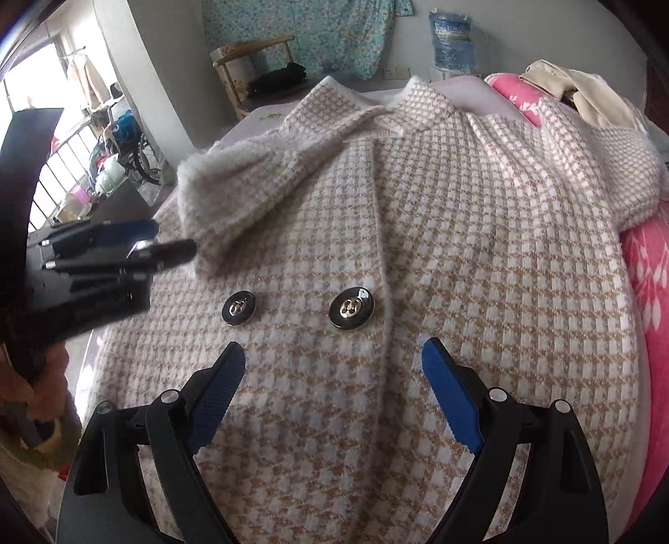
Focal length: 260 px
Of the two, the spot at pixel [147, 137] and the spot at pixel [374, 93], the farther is the spot at pixel [147, 137].
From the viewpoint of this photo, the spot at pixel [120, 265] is 9.6 cm away.
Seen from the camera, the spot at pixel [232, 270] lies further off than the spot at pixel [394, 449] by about 9.5 cm.
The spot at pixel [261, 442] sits 10.7 cm from the camera.
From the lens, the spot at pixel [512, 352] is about 10.9 cm away.
